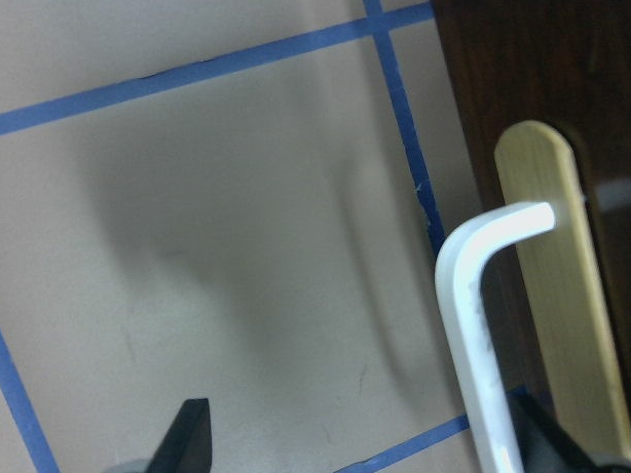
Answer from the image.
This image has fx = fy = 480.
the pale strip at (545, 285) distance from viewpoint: 182 millimeters
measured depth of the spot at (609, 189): 151 millimeters
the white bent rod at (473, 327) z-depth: 166 millimeters
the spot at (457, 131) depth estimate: 285 millimeters
